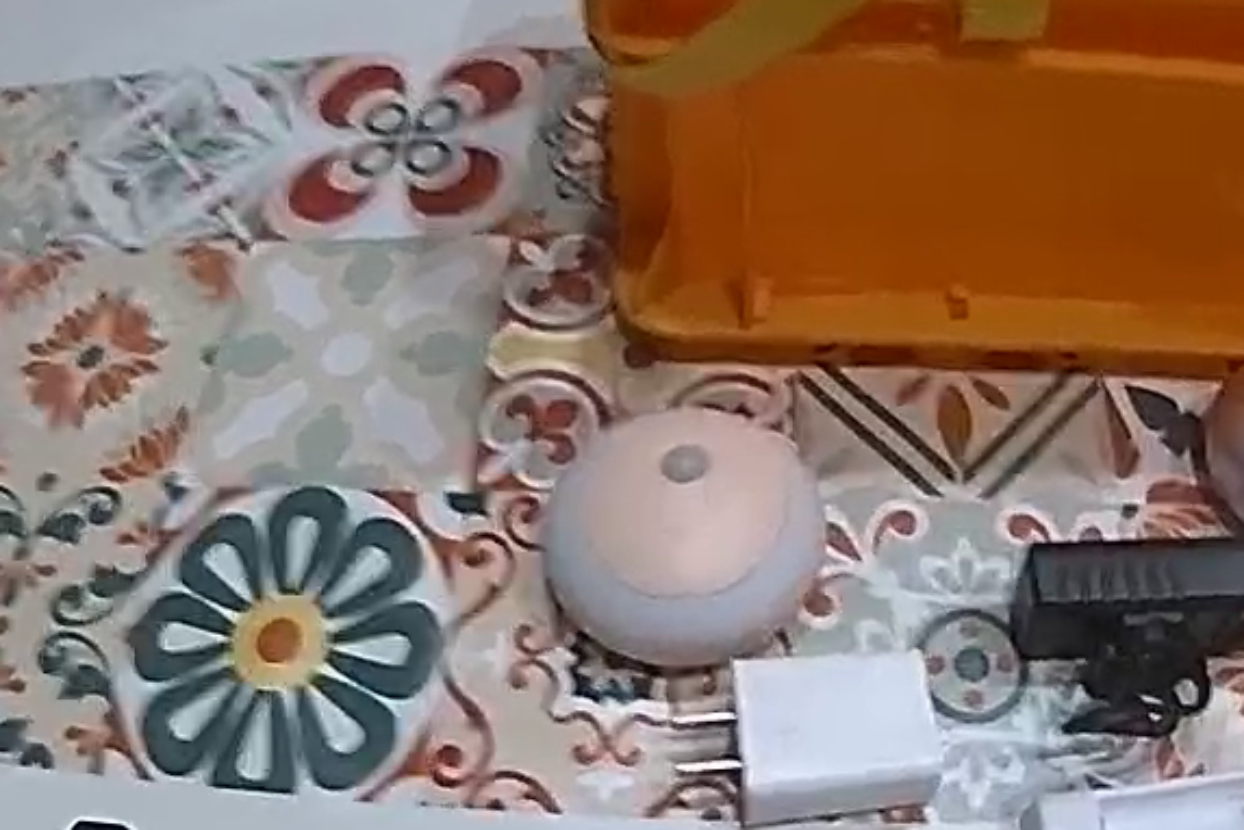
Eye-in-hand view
For a grab at the centre of this view, which way should the robot correct to get the white plug, left or right? -> Right.
After mirroring the image horizontally, which of the two has the larger x coordinate, the round pink lamp or the black adapter? -> The round pink lamp.
Suppose a pointer is wrongly resting on the round pink lamp instead of the black adapter. To fix it, should it slide right or left in the picture? -> Right.
If the orange crate at column 1088, row 155 and the round pink lamp were moved into a crowded drawer, which would need the smaller clear patch, the orange crate at column 1088, row 155 or the round pink lamp? -> The round pink lamp.
Which would hide a larger part of the camera image when carried close to the lens, the round pink lamp or the orange crate at column 1088, row 155? -> The orange crate.
After a vertical flip of this frame, where would the white plug appear: right or left? -> Right.
